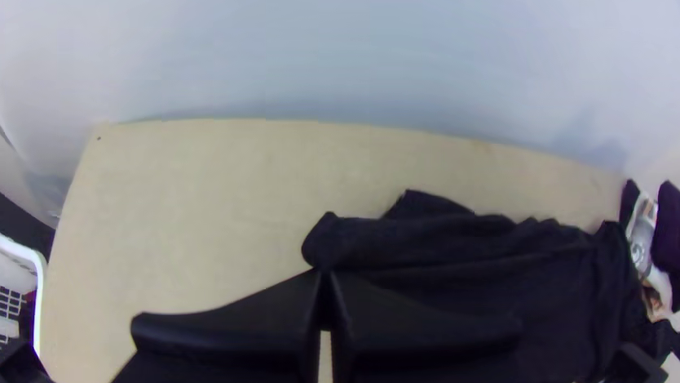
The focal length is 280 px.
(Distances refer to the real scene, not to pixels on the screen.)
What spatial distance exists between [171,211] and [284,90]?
19.8 cm

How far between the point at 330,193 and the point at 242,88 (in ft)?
0.566

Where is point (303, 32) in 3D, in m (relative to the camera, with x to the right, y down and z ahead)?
(-0.036, -0.169, 0.263)

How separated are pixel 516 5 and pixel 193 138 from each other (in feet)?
1.390

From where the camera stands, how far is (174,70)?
27.6 centimetres

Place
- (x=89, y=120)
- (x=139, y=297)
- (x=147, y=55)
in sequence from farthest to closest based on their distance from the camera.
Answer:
(x=89, y=120)
(x=147, y=55)
(x=139, y=297)

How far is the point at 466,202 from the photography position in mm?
321

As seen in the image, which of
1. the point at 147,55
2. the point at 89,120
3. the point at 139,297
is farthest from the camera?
the point at 89,120

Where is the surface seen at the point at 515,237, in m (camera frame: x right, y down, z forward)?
(0.220, 0.054, 0.298)

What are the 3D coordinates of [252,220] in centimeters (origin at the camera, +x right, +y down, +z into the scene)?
(-9.1, 2.9, 28.2)

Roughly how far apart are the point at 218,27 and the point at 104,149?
0.815ft

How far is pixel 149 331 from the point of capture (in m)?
0.035

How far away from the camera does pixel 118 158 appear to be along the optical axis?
0.971 feet

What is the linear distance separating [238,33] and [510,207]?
39.2 centimetres

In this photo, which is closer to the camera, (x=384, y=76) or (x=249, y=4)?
(x=249, y=4)

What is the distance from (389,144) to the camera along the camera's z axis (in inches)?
13.73

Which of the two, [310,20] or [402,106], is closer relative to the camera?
[310,20]

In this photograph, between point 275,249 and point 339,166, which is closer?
point 275,249

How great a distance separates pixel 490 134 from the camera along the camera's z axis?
413 millimetres

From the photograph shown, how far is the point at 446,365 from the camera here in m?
0.039

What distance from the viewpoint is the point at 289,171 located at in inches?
12.35

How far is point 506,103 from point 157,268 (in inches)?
19.77

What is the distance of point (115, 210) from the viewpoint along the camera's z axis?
0.863 feet
